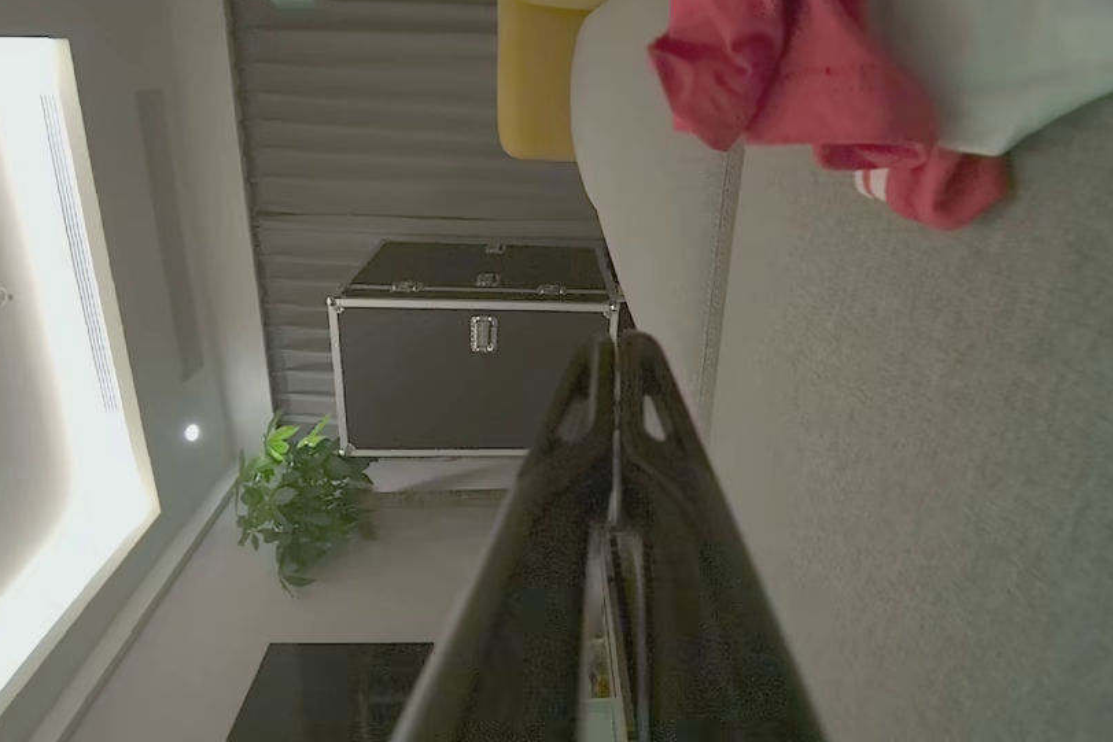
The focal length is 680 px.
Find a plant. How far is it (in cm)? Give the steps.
Pixel: (302, 483)
Edges: (257, 455), (343, 541)
Size in the image = sqrt((343 - 257)^2 + (541 - 455)^2) = 122 px
Real size ≈ 62.4 cm
Distance from the camera = focal length * real size / size in the image = 680 * 62.4 / 122 = 347.8 cm
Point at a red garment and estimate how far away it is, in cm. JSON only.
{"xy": [778, 74], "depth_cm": 17.2}
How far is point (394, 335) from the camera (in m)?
2.762
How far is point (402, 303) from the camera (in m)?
2.721
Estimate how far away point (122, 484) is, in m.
3.020
